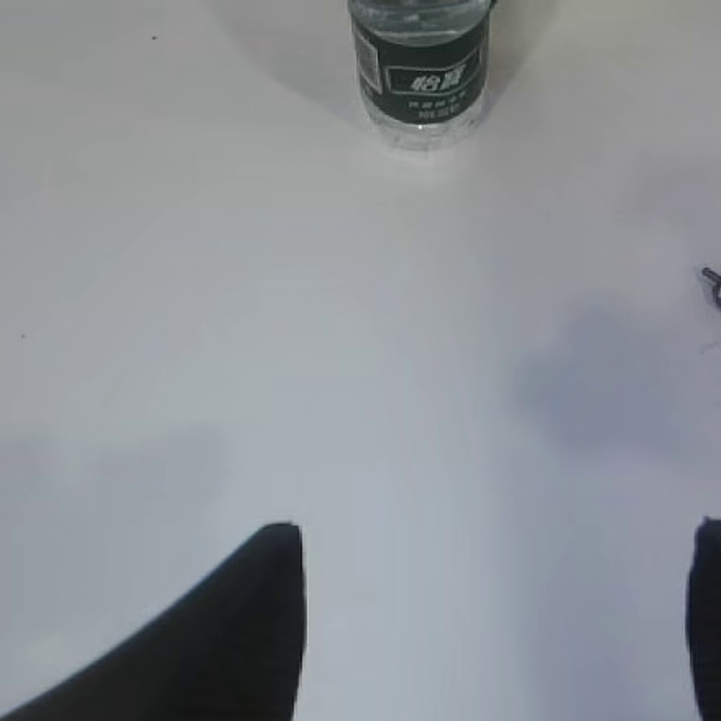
For alignment with the bottle, how should the TCP move across and up or down in its own frame in inches? Roughly is fine. Digits only. Positive means right and down.
=> [-1, -3]
